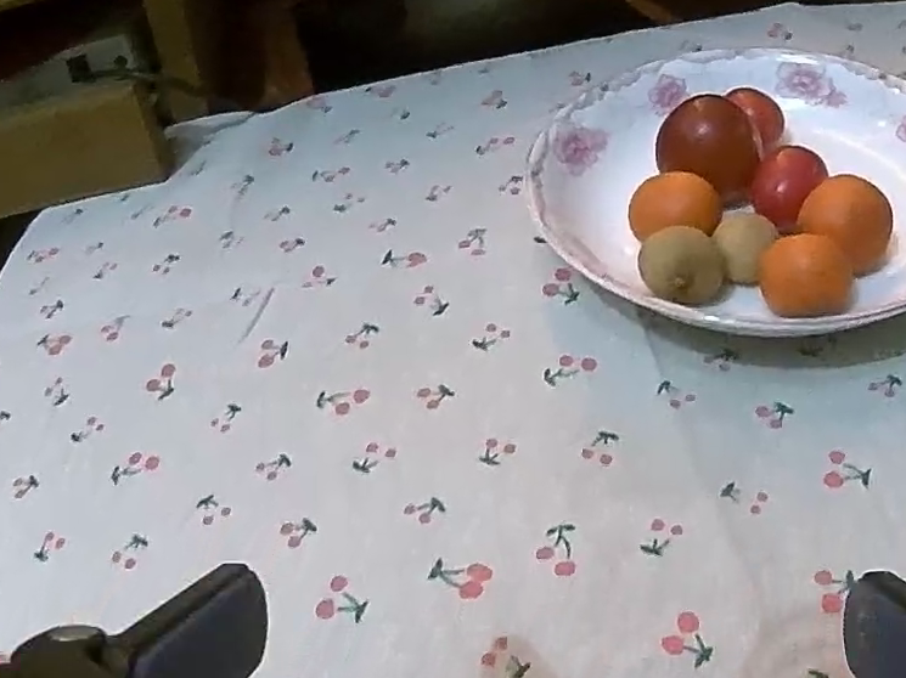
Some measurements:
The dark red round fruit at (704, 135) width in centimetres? about 4.0cm
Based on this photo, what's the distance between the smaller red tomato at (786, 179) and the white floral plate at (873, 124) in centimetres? about 7.8cm
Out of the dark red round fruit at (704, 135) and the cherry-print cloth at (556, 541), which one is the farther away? the dark red round fruit
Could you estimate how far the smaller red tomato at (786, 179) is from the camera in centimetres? about 32.4cm
